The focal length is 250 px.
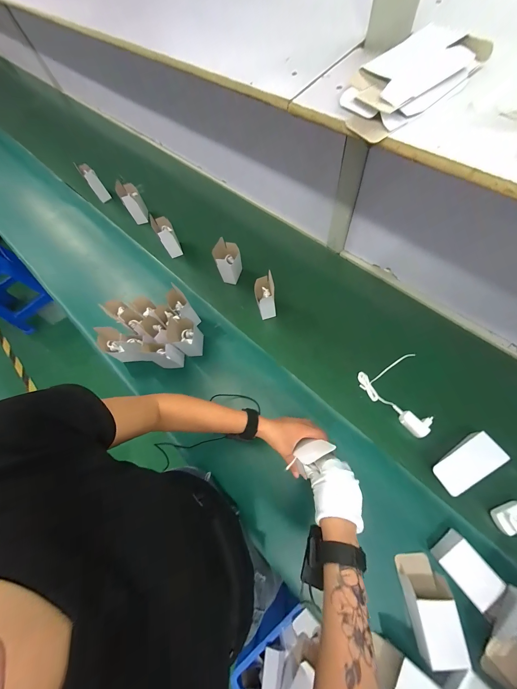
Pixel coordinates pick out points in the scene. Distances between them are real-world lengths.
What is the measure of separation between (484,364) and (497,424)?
15.0cm

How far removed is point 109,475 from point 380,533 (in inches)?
22.77

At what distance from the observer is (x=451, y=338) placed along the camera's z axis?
27.35 inches

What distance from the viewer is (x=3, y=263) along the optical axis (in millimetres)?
1525

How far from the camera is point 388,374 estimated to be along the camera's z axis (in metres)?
0.74

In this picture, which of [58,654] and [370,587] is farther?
[370,587]

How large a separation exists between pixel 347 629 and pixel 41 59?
2681mm

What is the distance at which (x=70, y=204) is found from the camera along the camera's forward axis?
3.939 ft

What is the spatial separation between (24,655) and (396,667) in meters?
0.59

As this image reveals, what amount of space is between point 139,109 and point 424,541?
70.16 inches

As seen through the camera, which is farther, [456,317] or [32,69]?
[32,69]

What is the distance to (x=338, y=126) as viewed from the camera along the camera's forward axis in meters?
0.35

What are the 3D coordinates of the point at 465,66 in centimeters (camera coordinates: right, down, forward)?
(27.6, -37.1, 34.2)

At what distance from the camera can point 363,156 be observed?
1.814 feet

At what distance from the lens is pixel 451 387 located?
2.188 ft

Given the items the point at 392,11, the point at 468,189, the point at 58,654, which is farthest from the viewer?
the point at 468,189

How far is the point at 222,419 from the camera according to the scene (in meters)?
0.45

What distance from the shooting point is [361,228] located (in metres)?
0.73

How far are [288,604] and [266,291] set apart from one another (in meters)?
0.96

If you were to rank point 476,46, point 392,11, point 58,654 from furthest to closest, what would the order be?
point 392,11 → point 476,46 → point 58,654

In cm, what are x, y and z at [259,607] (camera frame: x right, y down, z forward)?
(0.1, 46.1, 43.5)

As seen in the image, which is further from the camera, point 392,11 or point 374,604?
point 374,604

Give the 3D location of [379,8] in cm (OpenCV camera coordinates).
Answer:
(18.0, -50.0, 38.0)
